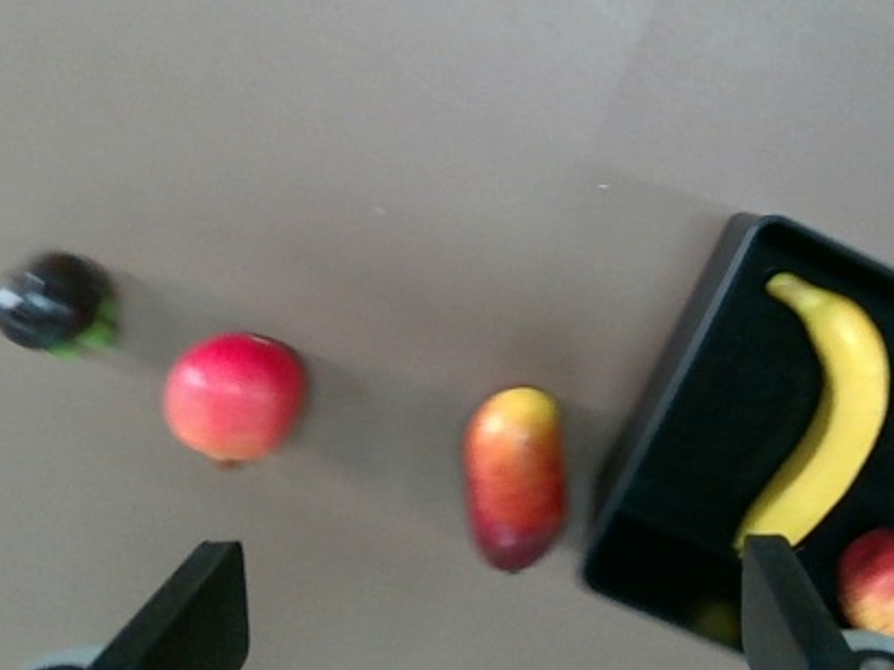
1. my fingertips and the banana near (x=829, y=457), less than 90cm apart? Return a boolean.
True
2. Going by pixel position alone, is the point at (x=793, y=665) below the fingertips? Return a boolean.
True
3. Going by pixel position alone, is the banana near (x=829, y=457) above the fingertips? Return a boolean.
True
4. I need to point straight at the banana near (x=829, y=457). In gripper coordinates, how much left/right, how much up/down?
18.6cm right and 11.0cm down
